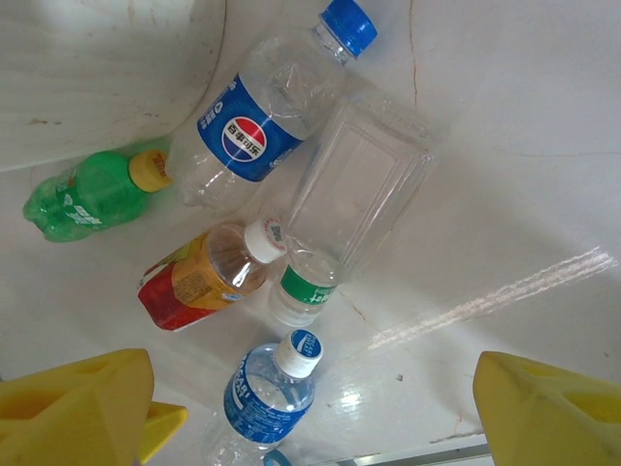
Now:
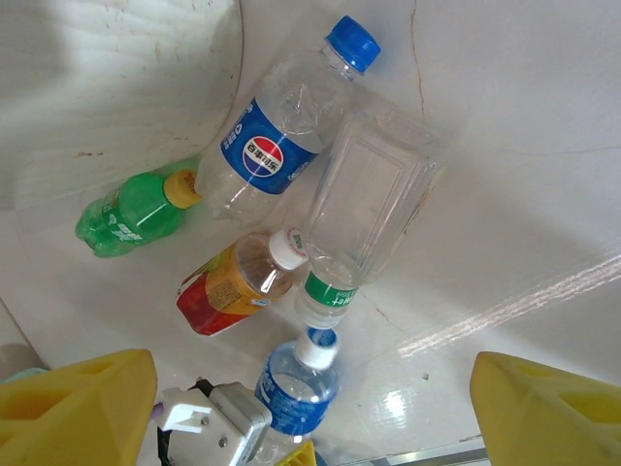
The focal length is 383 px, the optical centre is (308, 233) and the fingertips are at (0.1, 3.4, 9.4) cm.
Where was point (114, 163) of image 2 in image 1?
[73, 136]
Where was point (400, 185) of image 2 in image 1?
[395, 177]
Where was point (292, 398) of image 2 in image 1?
[268, 406]
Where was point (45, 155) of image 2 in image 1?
out of view
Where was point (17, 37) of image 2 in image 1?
out of view
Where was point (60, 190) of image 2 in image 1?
[7, 162]
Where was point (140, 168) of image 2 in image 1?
[102, 144]
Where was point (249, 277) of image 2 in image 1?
[221, 269]
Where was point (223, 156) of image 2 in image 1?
[200, 136]
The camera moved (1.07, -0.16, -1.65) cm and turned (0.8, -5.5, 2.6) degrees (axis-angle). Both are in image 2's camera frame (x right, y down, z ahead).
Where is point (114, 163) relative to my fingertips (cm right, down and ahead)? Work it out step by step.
In image 1: (73, 136)
Lens distortion: small
Without the rotation = (73, 136) rotated by (-0.8, 5.5, -2.6) degrees = (118, 156)
Shift in y = 156 − 163 = -7 px, too small to triangulate
Depth ≈ 24.6 cm
Right of the camera = (x − centre x) × depth / focal length = (114 − 308) × 24.6 / 383 = -12.5 cm
Down from the camera = (y − centre y) × depth / focal length = (163 − 233) × 24.6 / 383 = -4.5 cm
Offset = (right, down, depth) − fingertips = (-12.5, -4.5, 24.6) − (0.1, 3.4, 9.4) = (-12.6, -7.9, 15.2) cm
Is that point where the fingertips would close? no
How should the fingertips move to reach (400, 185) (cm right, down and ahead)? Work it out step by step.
In image 1: (395, 177)
Lens distortion: small
Without the rotation = (395, 177) rotated by (-0.8, 5.5, -2.6) degrees = (432, 176)
Shift in x = 432 − 400 = 32 px
Pixels from centre = 432 − 308 = 124 px
Depth = (focal length × move right − pixels from centre × move ahead) / shift = (383 × 1.07 − 124 × (-1.65)) / 32 = (409.81 − (-204.6)) / 32 = 614.41 / 32 = 19.2 cm
Right of the camera = (x − centre x) × depth / focal length = (400 − 308) × 19.2 / 383 = 4.6 cm
Down from the camera = (y − centre y) × depth / focal length = (185 − 233) × 19.2 / 383 = -2.4 cm
Offset = (right, down, depth) − fingertips = (4.6, -2.4, 19.2) − (0.1, 3.4, 9.4) = (4.5, -5.8, 9.8) cm
Is that point where the fingertips would close? no
